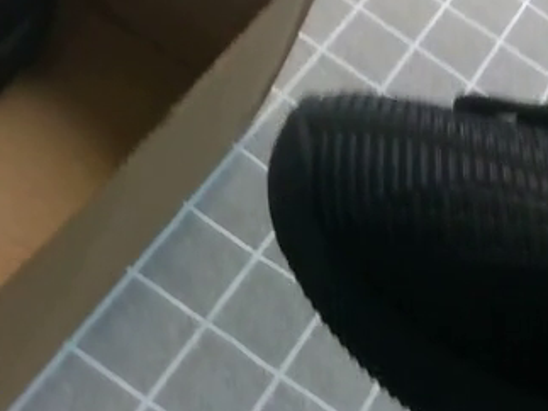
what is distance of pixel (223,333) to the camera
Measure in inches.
17.6
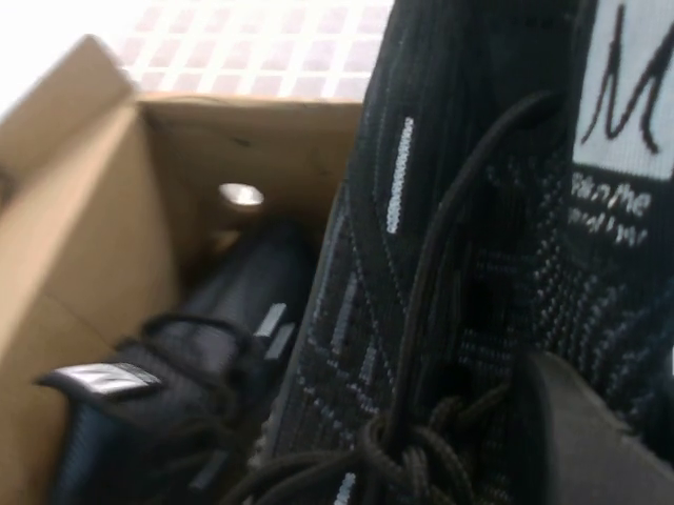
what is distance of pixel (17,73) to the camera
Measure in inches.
21.7
